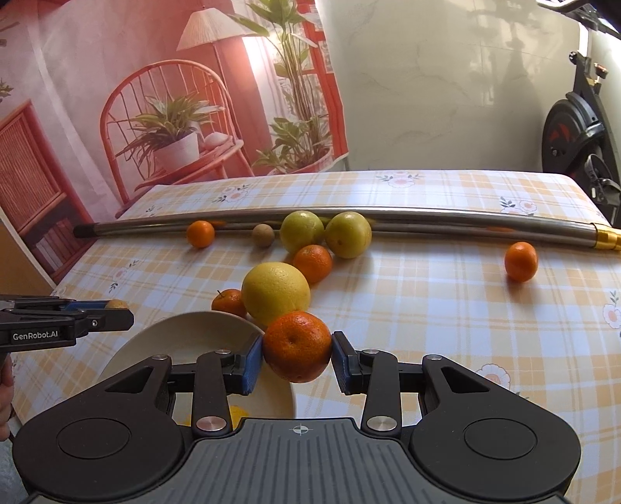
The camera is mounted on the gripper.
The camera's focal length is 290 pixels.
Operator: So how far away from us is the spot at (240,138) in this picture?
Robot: Approx. 86.2 centimeters
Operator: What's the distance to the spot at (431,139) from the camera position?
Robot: Approx. 115.3 centimeters
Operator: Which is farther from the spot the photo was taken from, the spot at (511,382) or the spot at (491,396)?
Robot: The spot at (511,382)
